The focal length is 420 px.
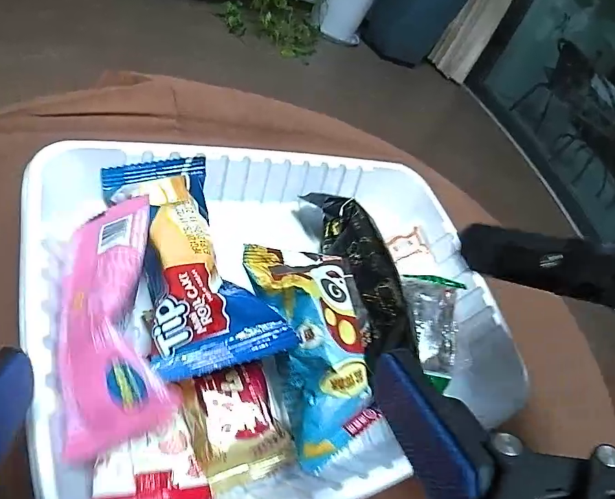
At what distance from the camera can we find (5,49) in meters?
1.09

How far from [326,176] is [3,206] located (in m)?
0.21

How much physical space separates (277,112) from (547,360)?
1.129 ft

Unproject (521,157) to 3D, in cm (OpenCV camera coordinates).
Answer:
(143.6, -56.8, 249.5)

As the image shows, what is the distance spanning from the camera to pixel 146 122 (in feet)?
0.91

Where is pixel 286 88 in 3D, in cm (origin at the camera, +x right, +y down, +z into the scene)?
(-6.5, -62.9, 158.8)

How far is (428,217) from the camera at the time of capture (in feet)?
1.05

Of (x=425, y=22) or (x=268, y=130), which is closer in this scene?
(x=268, y=130)

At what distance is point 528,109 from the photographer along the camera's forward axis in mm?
2718

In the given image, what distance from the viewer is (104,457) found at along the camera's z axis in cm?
13.4

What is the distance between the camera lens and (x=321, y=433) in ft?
0.57

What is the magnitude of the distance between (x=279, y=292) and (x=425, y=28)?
98.55 inches

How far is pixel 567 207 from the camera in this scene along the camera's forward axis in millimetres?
2419

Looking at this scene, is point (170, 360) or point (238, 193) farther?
point (238, 193)

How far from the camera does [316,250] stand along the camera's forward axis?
0.919ft

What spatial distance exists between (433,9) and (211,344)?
8.142ft

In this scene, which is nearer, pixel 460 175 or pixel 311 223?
pixel 311 223

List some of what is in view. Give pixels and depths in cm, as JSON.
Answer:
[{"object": "white tray", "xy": [51, 178], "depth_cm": 18.4}]
